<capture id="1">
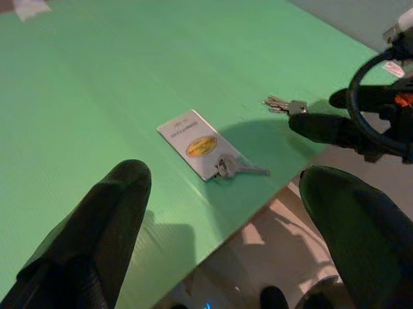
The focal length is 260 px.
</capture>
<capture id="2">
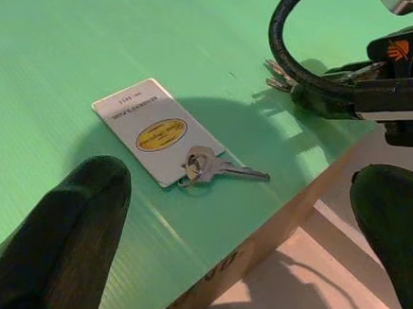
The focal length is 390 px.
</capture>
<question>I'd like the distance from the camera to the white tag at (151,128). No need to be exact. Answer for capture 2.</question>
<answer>0.26 metres</answer>
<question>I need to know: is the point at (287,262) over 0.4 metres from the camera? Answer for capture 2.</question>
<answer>yes</answer>
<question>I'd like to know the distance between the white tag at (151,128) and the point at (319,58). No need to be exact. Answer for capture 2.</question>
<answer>0.15 metres</answer>
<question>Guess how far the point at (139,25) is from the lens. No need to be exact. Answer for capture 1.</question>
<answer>0.38 metres</answer>
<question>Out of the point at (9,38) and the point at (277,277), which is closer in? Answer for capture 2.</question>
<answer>the point at (9,38)</answer>
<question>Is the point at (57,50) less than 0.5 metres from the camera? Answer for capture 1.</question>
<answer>yes</answer>
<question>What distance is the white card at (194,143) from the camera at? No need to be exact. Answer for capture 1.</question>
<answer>0.27 metres</answer>
